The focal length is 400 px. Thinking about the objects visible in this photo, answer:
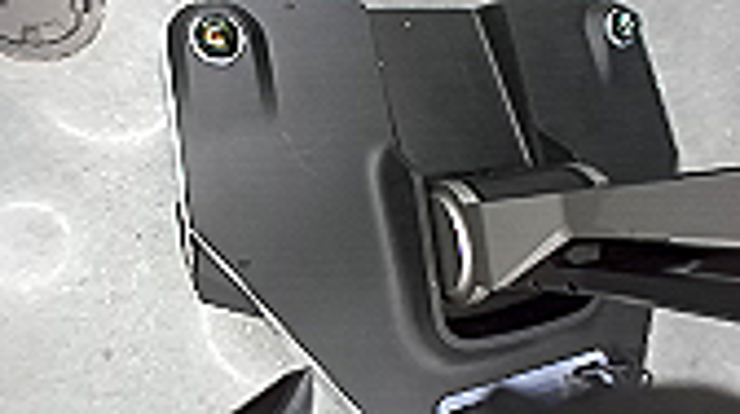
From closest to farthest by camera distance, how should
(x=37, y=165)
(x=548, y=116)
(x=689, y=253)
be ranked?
(x=689, y=253) → (x=548, y=116) → (x=37, y=165)

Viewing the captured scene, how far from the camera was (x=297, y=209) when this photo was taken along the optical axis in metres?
0.41

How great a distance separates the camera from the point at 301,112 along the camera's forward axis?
1.398 ft

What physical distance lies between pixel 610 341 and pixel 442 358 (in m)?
0.23

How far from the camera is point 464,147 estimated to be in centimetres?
50.8

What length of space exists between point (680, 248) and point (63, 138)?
805 mm

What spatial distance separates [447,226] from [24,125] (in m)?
0.68

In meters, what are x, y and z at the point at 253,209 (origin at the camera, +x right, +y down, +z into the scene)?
(-0.116, 0.002, 0.398)

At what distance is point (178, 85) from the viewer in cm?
39.8

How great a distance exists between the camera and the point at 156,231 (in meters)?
0.67

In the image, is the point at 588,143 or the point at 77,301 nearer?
the point at 588,143

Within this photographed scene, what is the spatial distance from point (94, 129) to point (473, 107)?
59.6 centimetres

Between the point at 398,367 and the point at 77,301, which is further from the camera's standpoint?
the point at 77,301

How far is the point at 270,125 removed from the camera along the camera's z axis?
1.364 ft

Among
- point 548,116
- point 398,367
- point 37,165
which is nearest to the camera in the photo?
point 398,367

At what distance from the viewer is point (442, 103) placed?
1.692 feet

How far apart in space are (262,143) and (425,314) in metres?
0.24

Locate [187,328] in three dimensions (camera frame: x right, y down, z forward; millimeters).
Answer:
(-308, 204, 673)

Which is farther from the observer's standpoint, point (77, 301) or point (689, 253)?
point (77, 301)

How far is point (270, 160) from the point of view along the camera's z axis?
0.41 metres

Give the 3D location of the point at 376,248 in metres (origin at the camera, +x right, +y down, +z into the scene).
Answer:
(0.007, 0.043, 0.412)

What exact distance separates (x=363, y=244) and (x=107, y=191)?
1.599ft

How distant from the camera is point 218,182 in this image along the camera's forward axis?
39.4 centimetres
